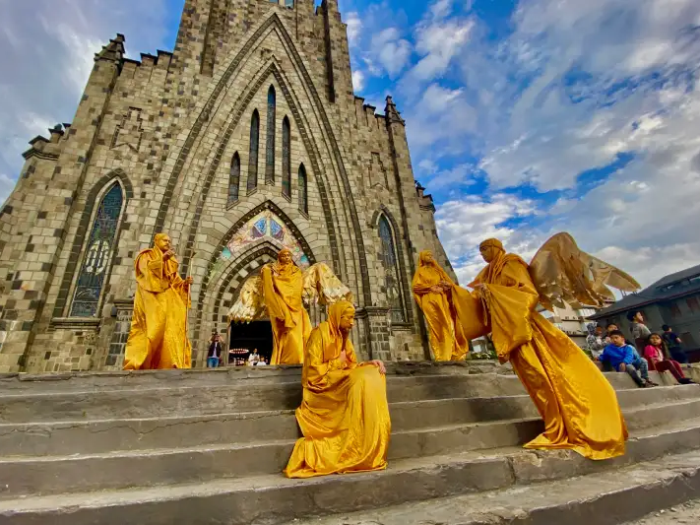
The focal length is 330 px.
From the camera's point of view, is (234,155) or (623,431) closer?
(623,431)

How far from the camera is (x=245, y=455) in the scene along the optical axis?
272 cm

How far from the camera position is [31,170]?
10.6 m

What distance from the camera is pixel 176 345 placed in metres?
5.38

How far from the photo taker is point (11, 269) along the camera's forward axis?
9326 millimetres

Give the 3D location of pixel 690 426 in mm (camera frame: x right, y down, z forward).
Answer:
(3811, 1847, 3944)

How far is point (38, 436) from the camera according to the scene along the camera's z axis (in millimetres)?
2795

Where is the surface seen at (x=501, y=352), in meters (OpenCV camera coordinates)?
(1.57, 0.93, 3.56)

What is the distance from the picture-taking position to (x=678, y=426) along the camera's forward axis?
411cm

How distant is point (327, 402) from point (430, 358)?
9.83 m

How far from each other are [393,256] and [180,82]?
1094 centimetres

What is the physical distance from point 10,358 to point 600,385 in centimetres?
1226

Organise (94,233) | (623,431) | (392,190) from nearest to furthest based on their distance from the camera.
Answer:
(623,431)
(94,233)
(392,190)

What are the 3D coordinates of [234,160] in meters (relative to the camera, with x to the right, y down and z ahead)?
(-4.40, -3.89, 12.45)

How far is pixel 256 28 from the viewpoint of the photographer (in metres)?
14.3

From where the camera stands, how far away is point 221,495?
85.0 inches

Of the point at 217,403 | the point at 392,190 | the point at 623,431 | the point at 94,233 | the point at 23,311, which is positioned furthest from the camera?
the point at 392,190

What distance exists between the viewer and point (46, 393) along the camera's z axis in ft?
11.8

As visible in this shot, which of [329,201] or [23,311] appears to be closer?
[23,311]

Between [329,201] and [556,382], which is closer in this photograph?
[556,382]

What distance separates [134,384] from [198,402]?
103cm

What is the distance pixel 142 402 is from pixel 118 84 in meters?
13.9

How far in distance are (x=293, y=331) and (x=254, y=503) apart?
4.04m
